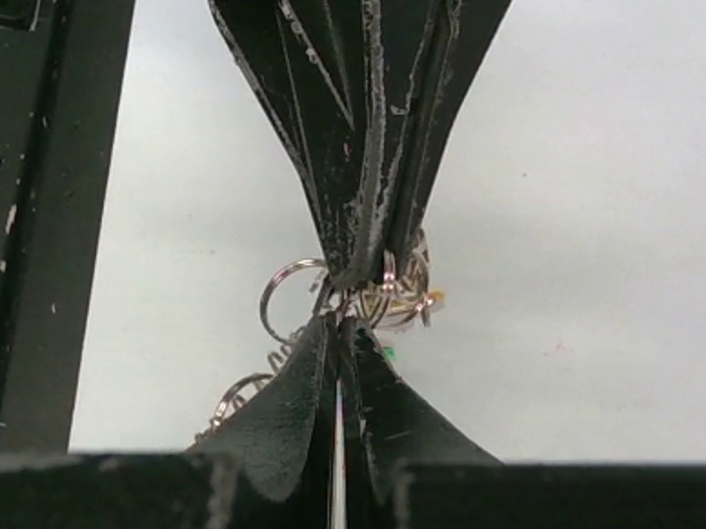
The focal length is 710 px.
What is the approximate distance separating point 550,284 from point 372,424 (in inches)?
13.74

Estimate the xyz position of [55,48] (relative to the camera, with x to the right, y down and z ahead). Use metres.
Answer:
(-0.162, -0.118, 0.382)

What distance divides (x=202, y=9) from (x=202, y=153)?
0.092 m

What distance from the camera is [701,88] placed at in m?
0.496

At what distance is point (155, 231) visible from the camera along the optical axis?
0.366 metres

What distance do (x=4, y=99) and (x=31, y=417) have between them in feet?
0.534

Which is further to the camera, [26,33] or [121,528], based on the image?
[26,33]

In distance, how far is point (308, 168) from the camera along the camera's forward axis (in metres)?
0.166

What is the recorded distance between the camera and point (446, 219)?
41.3 cm

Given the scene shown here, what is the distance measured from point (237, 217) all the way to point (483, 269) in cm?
14.2

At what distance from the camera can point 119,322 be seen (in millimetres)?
349

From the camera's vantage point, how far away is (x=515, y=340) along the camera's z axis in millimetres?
402

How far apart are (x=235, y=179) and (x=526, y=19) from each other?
0.231m

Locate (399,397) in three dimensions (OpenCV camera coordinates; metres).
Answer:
(0.006, 0.018, 0.099)

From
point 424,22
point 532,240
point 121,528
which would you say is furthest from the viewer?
point 532,240

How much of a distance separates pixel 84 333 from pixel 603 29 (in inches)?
15.26

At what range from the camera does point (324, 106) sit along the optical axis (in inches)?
6.20

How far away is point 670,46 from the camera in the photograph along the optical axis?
0.500 m

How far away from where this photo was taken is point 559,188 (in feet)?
1.443

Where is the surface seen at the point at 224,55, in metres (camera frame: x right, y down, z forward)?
(-0.074, -0.120, 0.406)

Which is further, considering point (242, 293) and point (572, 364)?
point (572, 364)

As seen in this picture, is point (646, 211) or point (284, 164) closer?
point (284, 164)

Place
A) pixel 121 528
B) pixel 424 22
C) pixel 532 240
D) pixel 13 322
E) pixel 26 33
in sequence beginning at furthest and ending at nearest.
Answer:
pixel 532 240 > pixel 26 33 > pixel 13 322 > pixel 424 22 > pixel 121 528
